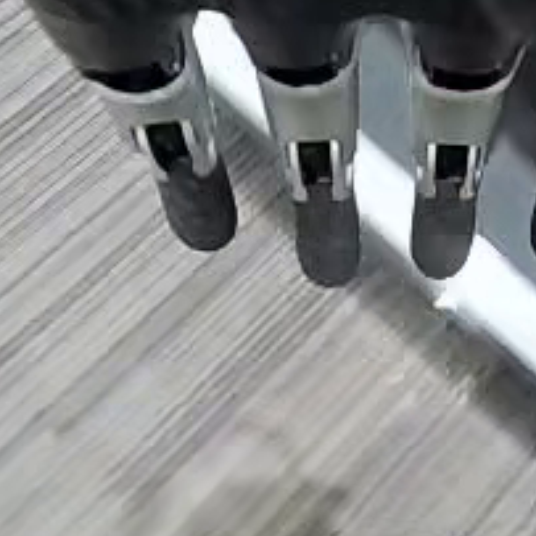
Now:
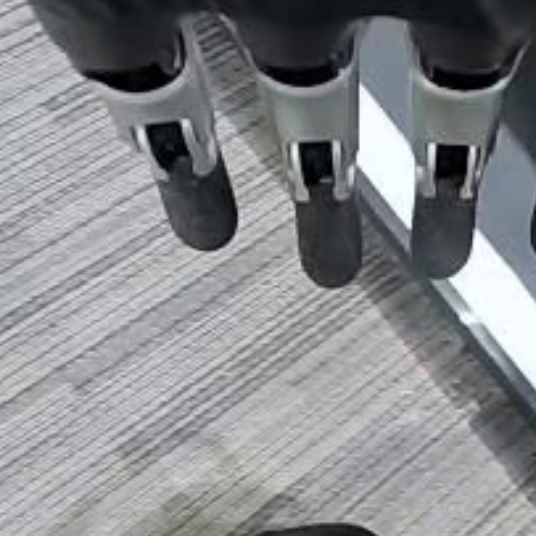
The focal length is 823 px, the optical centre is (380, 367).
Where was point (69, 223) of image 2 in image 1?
[22, 265]
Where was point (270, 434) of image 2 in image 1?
[264, 445]
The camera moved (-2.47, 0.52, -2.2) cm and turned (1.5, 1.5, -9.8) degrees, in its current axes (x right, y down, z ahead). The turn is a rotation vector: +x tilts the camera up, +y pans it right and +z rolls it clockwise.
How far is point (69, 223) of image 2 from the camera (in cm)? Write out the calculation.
Same point in image 1: (22, 265)
Lens distortion: small
With the camera's turn undone = (22, 265) rotated by (-1.5, -1.5, 9.8) degrees = (19, 224)
Shift in x = 19 - 69 = -50 px
Pixels from centre = 19 - 380 = -361 px
Depth = (focal length · move right - pixels from centre · move ahead) / shift = (823 · (-2.47) - (-361) · (-2.2)) / (-50) = (-2032.81 - 794.2) / (-50) = -2827.01 / (-50) = 56.5 cm
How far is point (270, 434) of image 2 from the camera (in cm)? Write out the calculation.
Same point in image 1: (264, 445)
Lens distortion: small
With the camera's turn undone = (264, 445) rotated by (-1.5, -1.5, 9.8) degrees = (228, 444)
Shift in x = 228 - 270 = -42 px
Pixels from centre = 228 - 380 = -152 px
Depth = (focal length · move right - pixels from centre · move ahead) / shift = (823 · (-2.47) - (-152) · (-2.2)) / (-42) = (-2032.81 - 334.4) / (-42) = -2367.21 / (-42) = 56.4 cm
